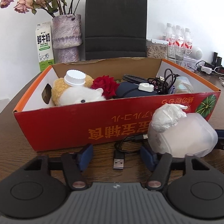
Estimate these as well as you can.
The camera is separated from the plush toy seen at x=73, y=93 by 20.4 centimeters.
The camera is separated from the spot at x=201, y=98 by 16.5 centimeters.
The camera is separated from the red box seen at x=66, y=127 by 14.4 centimeters.
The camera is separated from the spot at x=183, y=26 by 51.6 centimeters.
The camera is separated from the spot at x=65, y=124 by 14.0 centimeters.
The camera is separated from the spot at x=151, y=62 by 35.3 centimeters.
